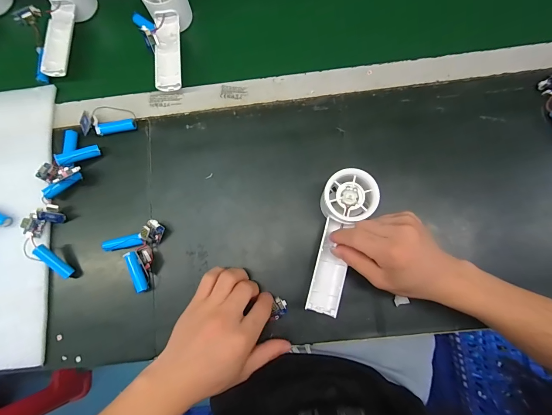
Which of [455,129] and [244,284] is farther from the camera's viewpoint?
[455,129]

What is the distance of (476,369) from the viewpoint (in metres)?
0.651

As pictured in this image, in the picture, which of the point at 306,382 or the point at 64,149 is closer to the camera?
the point at 64,149

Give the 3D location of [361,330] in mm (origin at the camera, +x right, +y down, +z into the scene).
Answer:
(99, 143, 353)

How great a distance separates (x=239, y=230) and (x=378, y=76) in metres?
0.277

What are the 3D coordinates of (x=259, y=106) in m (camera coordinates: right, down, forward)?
(-0.023, -0.136, 0.402)

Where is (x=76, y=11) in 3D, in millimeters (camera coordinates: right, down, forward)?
(-285, -280, 421)

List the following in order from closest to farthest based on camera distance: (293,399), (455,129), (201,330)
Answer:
(201,330), (455,129), (293,399)

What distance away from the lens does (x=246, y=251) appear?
37.2cm

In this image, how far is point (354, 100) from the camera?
0.394 metres

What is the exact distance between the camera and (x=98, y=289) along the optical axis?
37.0 cm

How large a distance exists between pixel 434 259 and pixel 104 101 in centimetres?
45.3

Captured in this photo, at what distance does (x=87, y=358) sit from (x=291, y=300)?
0.837 feet

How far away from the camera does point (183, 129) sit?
0.399 m

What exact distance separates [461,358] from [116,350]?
744mm

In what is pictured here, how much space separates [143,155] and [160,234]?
0.113 metres

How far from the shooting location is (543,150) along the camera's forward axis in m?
0.383

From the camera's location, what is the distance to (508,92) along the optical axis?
0.387 m

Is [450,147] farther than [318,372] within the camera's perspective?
No

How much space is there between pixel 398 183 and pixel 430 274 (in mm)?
133

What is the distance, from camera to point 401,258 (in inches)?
10.87

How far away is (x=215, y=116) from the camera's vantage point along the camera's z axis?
0.400m

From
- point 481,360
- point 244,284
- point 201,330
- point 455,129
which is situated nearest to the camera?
point 201,330
